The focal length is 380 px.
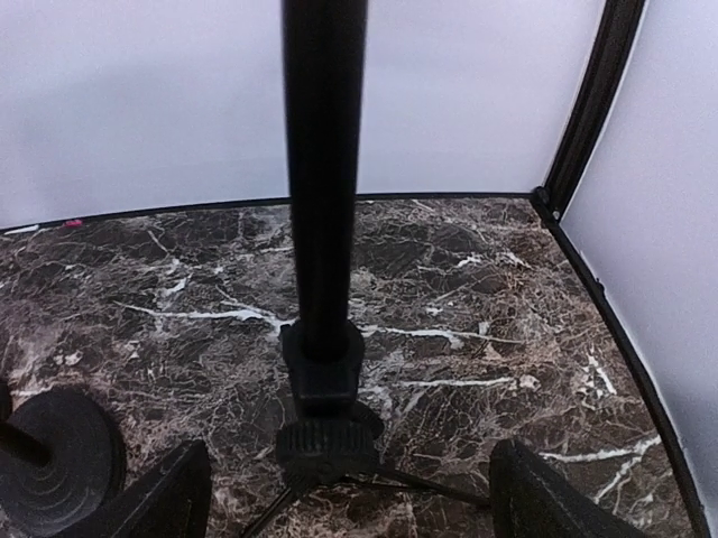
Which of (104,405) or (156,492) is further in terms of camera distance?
(104,405)

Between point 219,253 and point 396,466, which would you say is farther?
point 219,253

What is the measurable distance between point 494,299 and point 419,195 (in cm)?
15.3

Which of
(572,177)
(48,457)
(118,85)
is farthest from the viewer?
(572,177)

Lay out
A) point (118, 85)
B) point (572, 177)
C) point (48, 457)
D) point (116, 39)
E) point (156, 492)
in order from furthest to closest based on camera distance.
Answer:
point (572, 177) > point (118, 85) > point (116, 39) > point (48, 457) > point (156, 492)

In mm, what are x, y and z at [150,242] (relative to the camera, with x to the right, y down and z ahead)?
(-187, -26, 332)

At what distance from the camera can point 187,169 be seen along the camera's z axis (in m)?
0.361

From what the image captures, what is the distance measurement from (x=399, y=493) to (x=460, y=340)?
12.3 cm

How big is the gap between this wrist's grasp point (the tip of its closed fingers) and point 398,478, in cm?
13.7

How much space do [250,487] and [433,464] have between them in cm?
11.1

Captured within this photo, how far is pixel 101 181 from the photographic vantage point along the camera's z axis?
1.149 ft

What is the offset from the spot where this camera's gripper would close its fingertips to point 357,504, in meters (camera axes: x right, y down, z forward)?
(0.005, 0.084, 0.101)

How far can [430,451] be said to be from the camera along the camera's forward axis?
0.717ft

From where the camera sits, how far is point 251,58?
292 millimetres

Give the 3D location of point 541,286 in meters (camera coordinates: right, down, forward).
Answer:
(0.174, 0.015, 0.319)

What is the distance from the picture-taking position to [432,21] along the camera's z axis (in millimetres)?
286

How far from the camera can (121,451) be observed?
0.650 ft

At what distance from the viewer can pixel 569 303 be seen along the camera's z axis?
30.6 cm

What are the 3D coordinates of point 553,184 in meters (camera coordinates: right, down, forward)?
(0.258, -0.108, 0.429)

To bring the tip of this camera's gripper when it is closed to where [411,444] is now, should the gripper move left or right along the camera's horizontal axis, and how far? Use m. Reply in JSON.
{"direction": "right", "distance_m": 0.039}

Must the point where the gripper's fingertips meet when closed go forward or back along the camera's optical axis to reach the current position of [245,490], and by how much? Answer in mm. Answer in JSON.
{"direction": "forward", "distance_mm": 102}

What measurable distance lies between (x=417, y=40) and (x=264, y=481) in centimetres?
36.2

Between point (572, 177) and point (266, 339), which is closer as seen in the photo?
point (266, 339)

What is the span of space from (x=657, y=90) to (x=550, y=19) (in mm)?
130

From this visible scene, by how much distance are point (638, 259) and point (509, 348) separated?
20.4 cm

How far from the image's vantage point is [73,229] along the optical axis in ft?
1.119

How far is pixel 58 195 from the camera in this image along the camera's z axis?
0.350 meters
